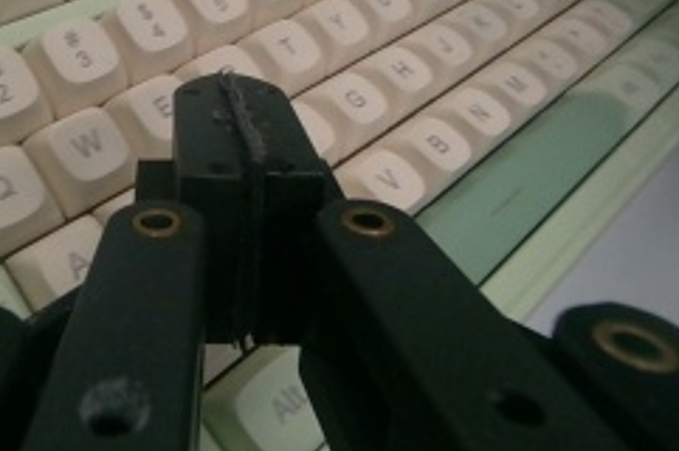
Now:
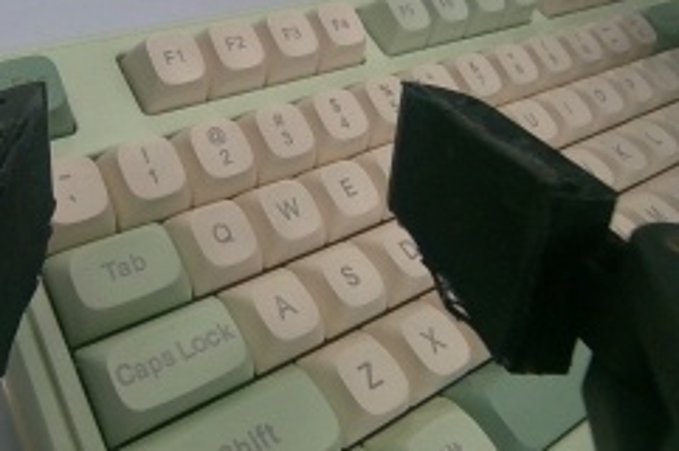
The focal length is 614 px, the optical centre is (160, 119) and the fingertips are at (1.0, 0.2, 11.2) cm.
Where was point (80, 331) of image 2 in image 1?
out of view
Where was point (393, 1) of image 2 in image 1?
out of view
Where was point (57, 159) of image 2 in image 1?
out of view
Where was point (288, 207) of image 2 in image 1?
[87, 142]
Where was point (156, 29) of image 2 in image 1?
out of view
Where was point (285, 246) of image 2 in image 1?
[85, 189]
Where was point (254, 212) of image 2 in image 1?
[43, 155]
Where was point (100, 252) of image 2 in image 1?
out of view
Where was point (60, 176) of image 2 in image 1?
out of view
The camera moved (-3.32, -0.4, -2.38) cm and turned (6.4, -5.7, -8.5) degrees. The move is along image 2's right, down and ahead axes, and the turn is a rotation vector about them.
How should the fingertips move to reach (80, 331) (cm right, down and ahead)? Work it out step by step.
Same point in image 1: out of view, so can't triangulate
Depth by eye ≈ 11.6 cm
Right of the camera = (x − centre x) × depth ÷ focal length = (80 − 160) × 11.6 ÷ 614 = -1.5 cm
Down from the camera = (y − centre y) × depth ÷ focal length = (331 − 119) × 11.6 ÷ 614 = 4.0 cm
Offset = (right, down, depth) − fingertips = (-1.5, 4.0, 11.6) − (1.0, 0.2, 11.2) = (-2.5, 3.8, 0.4) cm
Is that point where the fingertips would close? no
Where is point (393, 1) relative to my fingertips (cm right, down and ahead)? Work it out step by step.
Same point in image 1: out of view, so can't triangulate
Depth by eye ≈ 19.1 cm
Right of the camera = (x − centre x) × depth ÷ focal length = (393 − 160) × 19.1 ÷ 614 = 7.2 cm
Down from the camera = (y − centre y) × depth ÷ focal length = (1 − 119) × 19.1 ÷ 614 = -3.7 cm
Offset = (right, down, depth) − fingertips = (7.2, -3.7, 19.1) − (1.0, 0.2, 11.2) = (6.2, -3.9, 7.9) cm
Is that point where the fingertips would close? no
